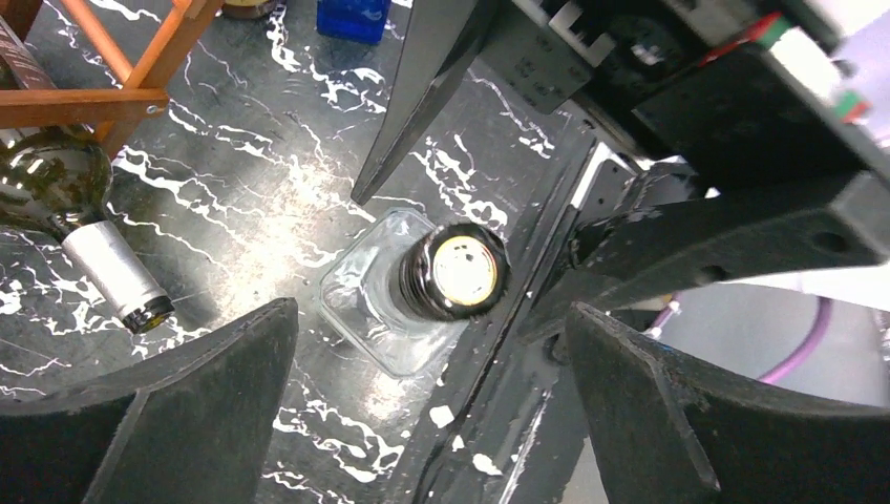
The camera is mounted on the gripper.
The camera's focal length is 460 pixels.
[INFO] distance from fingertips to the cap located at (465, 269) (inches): 1.1
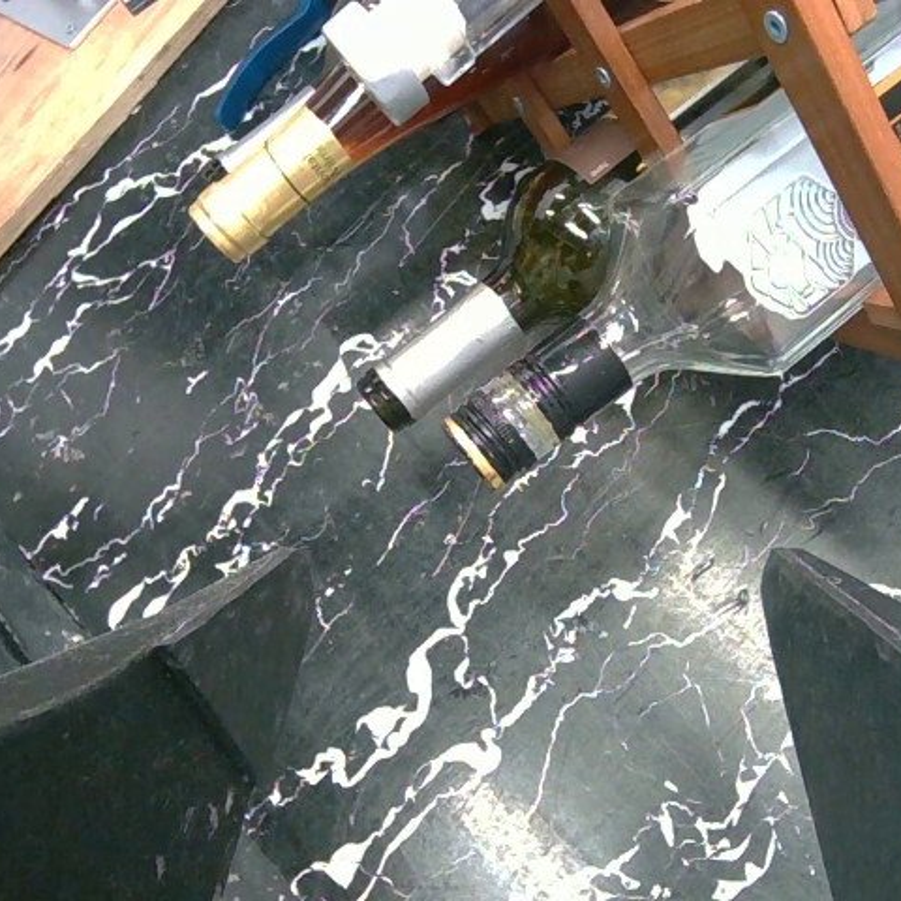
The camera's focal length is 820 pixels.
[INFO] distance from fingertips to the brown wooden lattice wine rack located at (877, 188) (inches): 5.0
